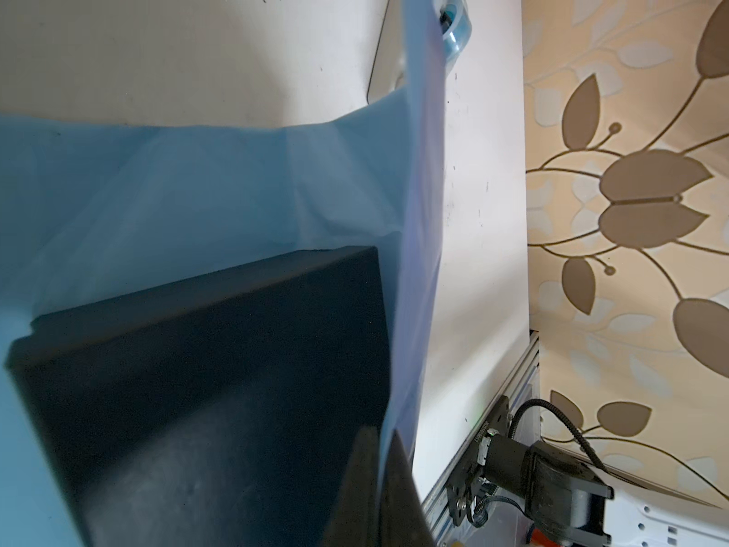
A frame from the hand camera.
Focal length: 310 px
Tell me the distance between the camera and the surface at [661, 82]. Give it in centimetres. 43.7cm
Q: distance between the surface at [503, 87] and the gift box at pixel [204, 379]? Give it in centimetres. 52.7cm
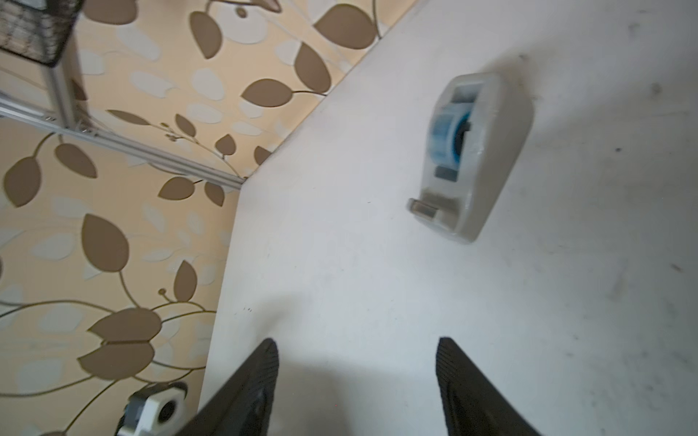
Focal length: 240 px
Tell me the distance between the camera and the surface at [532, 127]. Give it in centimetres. 18.4cm
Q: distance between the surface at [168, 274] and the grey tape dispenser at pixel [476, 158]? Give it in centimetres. 83.7cm
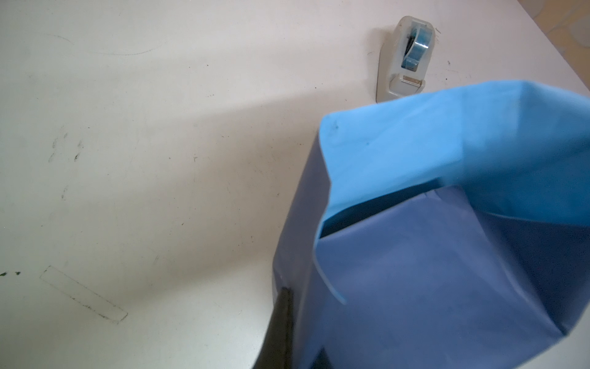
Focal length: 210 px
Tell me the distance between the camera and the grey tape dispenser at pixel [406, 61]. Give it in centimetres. 27.7cm
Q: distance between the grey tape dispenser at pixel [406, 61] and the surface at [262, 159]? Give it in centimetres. 23.0cm
